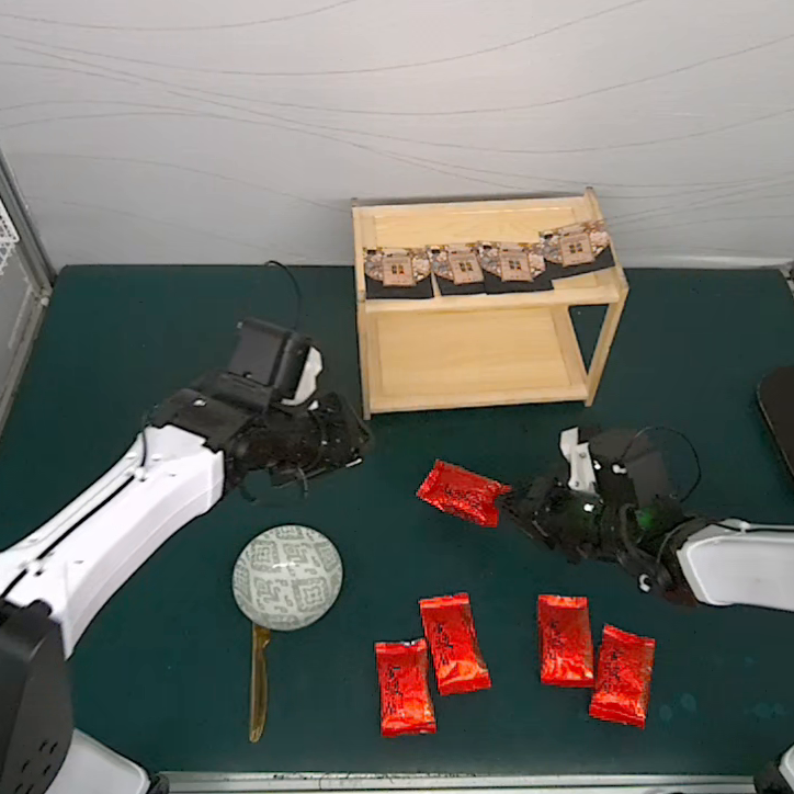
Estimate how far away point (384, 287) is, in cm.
92.2
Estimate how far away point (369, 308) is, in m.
0.91
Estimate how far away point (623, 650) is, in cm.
84.7
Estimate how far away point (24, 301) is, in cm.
123.4
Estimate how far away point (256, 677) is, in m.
0.86
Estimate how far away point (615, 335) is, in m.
0.97
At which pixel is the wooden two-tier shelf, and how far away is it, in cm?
(540, 349), 112.4 cm
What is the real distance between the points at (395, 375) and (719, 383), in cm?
43.3
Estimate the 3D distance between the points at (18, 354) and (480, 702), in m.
0.83
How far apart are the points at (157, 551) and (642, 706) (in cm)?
53.6
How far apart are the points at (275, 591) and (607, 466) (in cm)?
40.2
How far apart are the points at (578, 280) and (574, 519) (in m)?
0.28
